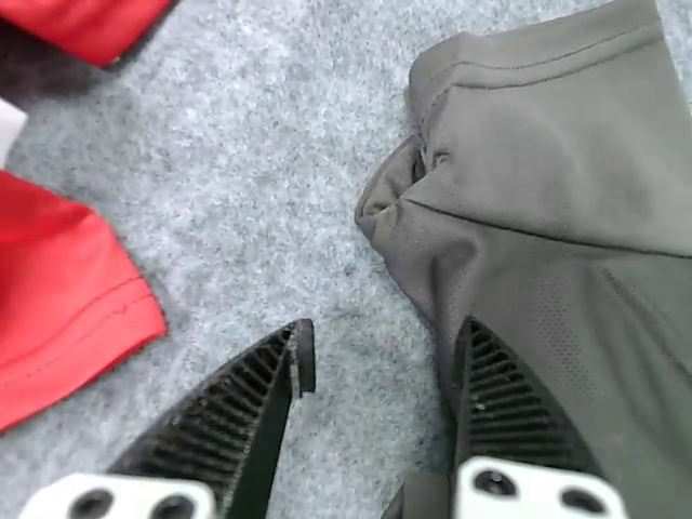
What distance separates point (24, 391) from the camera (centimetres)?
13.4 centimetres
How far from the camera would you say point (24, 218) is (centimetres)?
13.1 centimetres
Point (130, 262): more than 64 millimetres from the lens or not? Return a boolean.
True
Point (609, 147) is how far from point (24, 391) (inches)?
7.2 inches
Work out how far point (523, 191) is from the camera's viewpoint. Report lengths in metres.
0.147 metres
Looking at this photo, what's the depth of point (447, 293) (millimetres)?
142 millimetres
